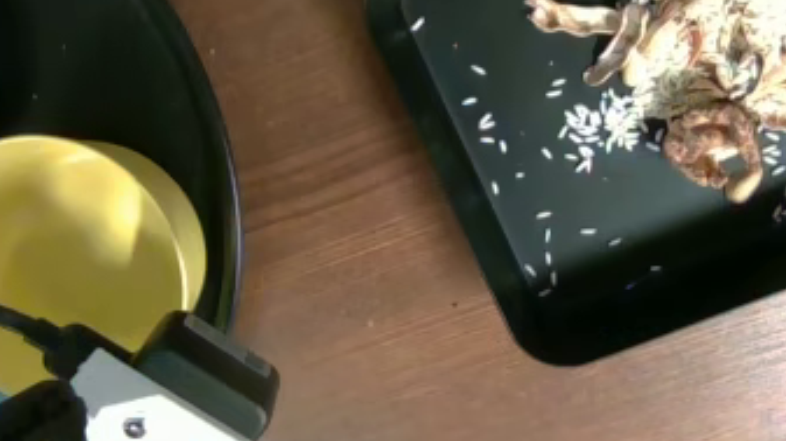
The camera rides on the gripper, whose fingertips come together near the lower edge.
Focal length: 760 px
### How far is the small yellow bowl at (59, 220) from my fingertips (inches)? Digits only.
12.2

### Estimate how much forward motion is left before the fingertips draw level with the round black tray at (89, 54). (in inches) Digits only.
10.1

### Which way is the round black tray from the gripper, left or right?
left

